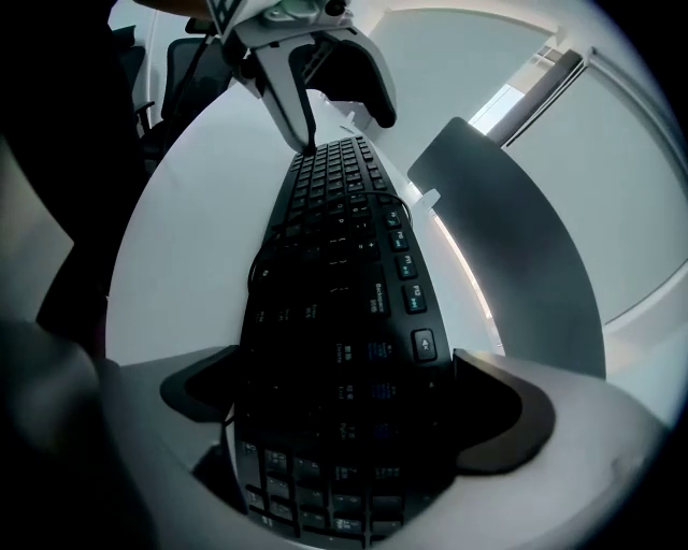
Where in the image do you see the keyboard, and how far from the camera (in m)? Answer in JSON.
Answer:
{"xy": [333, 236], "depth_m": 0.129}

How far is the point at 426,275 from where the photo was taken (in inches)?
4.01

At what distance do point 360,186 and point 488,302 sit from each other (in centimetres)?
38.5

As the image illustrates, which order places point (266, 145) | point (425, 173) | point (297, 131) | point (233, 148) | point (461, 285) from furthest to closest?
point (425, 173), point (461, 285), point (266, 145), point (233, 148), point (297, 131)

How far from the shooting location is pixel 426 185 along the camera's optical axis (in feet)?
1.32

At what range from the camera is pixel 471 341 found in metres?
0.23

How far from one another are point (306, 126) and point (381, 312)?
0.14 meters

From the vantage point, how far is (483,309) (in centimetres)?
31.5

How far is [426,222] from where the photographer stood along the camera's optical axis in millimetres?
363

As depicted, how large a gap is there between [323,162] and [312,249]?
147mm

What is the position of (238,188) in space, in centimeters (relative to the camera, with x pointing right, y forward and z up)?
(-12.8, 16.7, 10.3)

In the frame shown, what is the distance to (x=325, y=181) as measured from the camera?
0.544 ft

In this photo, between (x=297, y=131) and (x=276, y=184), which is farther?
(x=276, y=184)

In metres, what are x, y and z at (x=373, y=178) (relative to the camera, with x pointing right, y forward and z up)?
(0.032, 0.150, 0.095)

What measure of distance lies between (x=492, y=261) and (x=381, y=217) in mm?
341

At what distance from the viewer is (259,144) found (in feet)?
0.76

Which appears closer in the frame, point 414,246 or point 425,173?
point 414,246

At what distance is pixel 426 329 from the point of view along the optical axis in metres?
0.09
